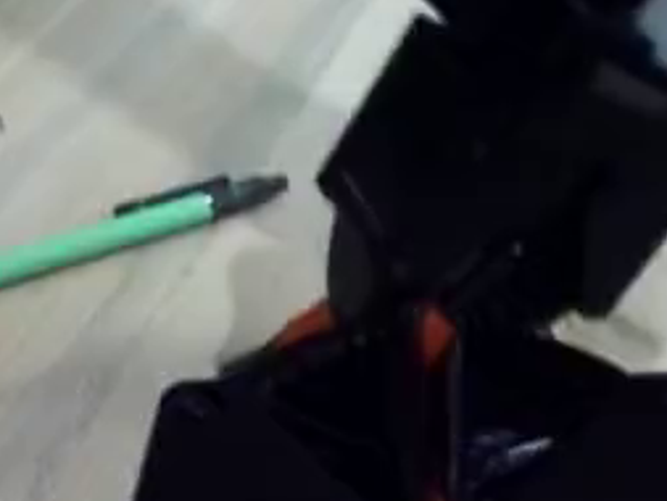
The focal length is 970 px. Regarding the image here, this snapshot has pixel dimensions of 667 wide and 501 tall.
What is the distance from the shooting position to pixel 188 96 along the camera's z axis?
1.244 ft

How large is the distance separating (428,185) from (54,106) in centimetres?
19.0

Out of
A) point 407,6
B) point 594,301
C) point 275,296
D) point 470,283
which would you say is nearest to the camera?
point 470,283

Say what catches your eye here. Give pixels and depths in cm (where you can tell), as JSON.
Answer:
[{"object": "green pen", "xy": [59, 251], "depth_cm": 32.8}, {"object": "orange-red zipper pull cord", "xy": [433, 473]}]

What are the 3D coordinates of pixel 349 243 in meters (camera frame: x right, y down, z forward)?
(0.004, -0.002, 0.237)

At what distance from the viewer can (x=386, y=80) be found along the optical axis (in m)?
0.22

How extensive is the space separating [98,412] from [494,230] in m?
0.15

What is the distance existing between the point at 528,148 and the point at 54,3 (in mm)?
238

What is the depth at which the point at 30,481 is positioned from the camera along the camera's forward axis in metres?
0.30

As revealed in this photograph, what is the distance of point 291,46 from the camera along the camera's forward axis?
16.09 inches

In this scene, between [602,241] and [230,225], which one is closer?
[602,241]

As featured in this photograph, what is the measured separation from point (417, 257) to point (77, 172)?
16.9 centimetres

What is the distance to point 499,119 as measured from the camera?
203mm

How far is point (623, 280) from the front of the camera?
0.26 m

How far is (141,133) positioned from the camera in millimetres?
364

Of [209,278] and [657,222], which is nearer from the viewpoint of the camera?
[657,222]

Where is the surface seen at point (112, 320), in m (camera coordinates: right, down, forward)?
(-0.073, 0.023, 0.328)

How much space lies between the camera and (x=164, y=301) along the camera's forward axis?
1.106ft
